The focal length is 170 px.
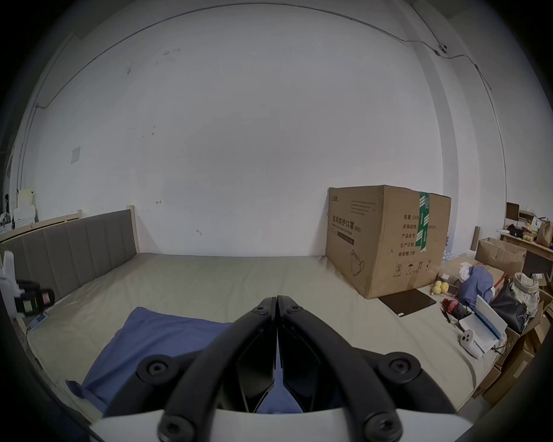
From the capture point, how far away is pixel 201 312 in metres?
0.540

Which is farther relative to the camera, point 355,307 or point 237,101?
point 237,101

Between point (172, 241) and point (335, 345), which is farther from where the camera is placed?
point (172, 241)

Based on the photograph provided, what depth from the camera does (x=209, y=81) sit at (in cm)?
96.4

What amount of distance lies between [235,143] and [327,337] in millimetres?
1203

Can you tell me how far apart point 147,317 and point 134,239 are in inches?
36.59

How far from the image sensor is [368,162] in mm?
1150

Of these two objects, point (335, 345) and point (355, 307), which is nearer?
point (335, 345)

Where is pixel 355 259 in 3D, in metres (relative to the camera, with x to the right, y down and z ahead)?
(0.396, 0.191, 0.787)

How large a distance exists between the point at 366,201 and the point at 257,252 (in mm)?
795

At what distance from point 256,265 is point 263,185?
0.527m

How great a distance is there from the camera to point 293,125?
1.076 meters

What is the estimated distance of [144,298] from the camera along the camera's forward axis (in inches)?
21.68

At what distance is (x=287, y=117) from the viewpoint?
1063 millimetres

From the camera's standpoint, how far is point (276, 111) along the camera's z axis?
1050 mm

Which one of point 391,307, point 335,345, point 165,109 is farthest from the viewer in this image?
point 165,109

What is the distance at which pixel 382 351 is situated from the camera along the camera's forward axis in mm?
342

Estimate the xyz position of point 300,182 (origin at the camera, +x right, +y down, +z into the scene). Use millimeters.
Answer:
(167, -266, 1144)

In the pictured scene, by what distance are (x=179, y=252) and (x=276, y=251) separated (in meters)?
0.738

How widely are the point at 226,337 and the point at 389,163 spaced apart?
154.9 cm

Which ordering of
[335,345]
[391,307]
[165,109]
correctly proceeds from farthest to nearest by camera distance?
[165,109] > [391,307] > [335,345]

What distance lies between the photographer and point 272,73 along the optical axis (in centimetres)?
99.2

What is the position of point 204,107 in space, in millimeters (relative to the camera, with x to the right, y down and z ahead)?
(-533, -834, 1002)
